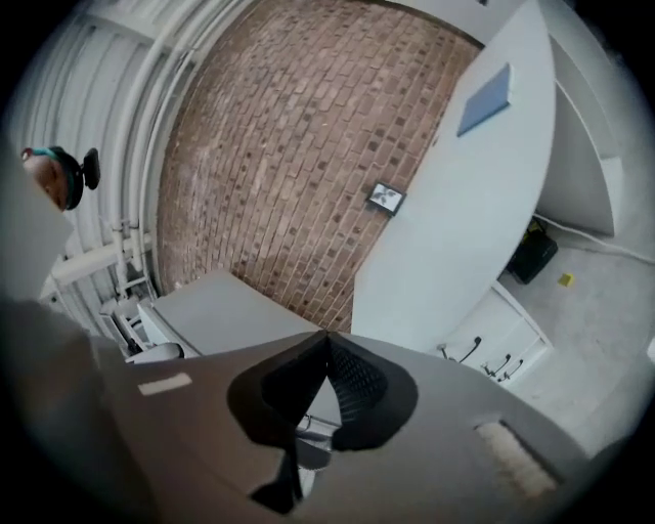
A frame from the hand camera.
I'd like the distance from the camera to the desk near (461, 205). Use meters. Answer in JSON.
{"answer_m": 0.223}
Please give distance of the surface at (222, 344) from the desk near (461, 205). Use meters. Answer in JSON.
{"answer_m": 0.847}
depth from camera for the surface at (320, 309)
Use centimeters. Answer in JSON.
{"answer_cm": 90.8}
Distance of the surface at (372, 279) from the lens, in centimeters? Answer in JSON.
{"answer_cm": 52.6}
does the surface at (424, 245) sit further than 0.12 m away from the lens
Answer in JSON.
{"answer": true}
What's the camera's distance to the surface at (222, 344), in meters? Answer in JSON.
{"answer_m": 0.500}
